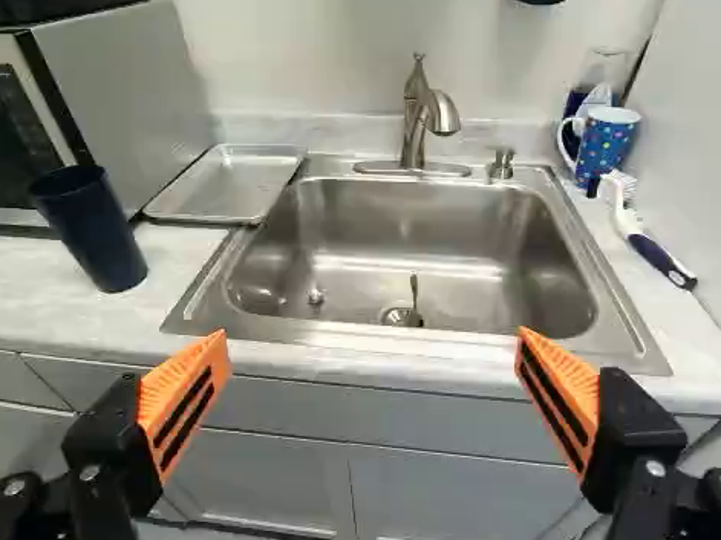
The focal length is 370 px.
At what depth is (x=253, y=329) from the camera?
455 millimetres

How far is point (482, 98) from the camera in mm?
738

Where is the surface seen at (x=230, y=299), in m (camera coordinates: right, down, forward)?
(-0.178, 0.039, 0.500)

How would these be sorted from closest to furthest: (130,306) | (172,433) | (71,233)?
(172,433)
(71,233)
(130,306)

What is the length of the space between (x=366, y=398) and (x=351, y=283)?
359 mm

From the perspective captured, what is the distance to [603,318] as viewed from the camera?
0.44 m

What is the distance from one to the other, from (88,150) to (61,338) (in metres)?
0.25

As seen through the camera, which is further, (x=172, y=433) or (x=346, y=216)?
(x=346, y=216)

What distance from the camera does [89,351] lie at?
17.96 inches

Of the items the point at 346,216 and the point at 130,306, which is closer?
the point at 130,306

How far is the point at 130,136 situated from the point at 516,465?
0.76 metres

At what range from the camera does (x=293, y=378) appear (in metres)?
0.43

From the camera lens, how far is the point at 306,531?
2.730 feet

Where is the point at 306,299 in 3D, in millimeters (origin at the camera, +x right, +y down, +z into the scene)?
(-110, 58, 750)

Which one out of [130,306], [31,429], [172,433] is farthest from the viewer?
[31,429]

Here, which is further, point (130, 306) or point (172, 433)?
point (130, 306)

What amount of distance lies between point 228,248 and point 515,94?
0.64 metres

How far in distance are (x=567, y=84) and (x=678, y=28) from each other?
18.7 centimetres

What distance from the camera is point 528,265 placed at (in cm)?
67.5

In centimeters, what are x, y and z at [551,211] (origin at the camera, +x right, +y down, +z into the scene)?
(33.3, -10.2, 61.5)

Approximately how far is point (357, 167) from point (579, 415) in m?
0.69

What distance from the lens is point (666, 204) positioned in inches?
20.62

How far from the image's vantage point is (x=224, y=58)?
0.75 metres
